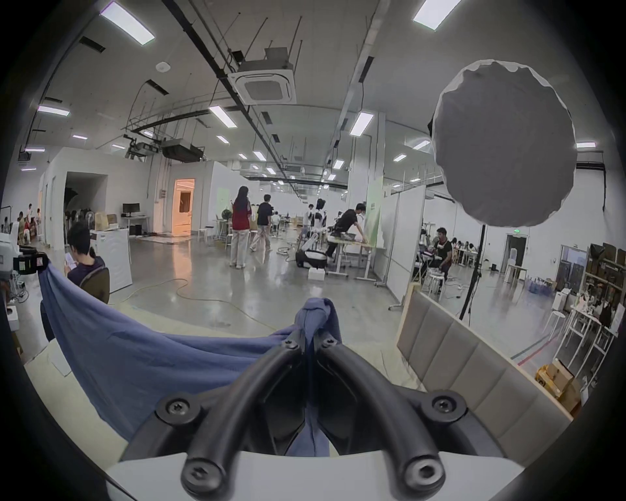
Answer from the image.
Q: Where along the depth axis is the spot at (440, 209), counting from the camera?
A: ~7.089 m
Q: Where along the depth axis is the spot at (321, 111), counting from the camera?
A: ~5.041 m
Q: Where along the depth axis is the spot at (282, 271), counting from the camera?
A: ~3.732 m
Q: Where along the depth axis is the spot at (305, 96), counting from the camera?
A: ~4.298 m
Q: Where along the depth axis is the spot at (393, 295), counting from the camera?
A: ~2.911 m
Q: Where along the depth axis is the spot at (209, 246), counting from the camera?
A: ~5.080 m
